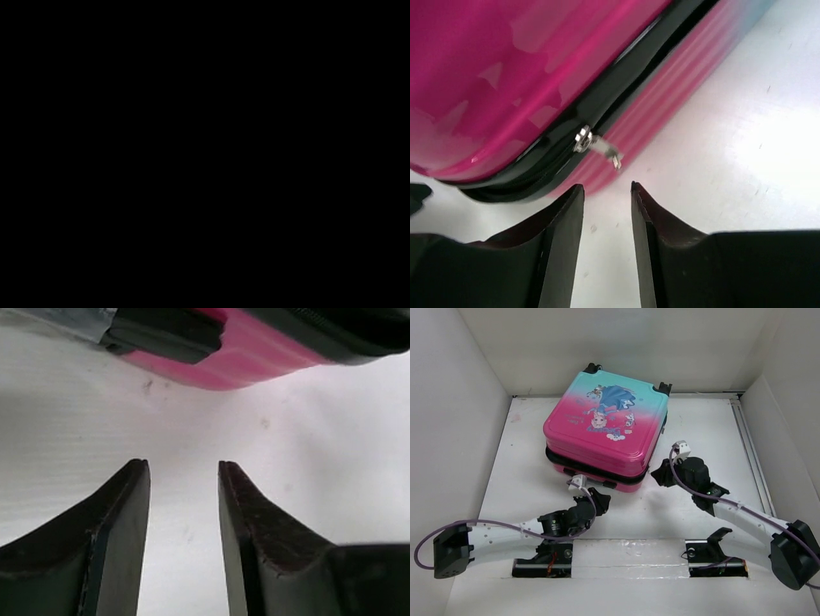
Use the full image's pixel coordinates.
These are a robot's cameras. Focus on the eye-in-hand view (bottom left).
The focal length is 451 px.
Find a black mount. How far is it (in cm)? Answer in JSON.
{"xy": [163, 321], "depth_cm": 15.9}
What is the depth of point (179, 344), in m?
0.164
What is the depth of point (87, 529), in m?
0.086
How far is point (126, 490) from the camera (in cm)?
11.2
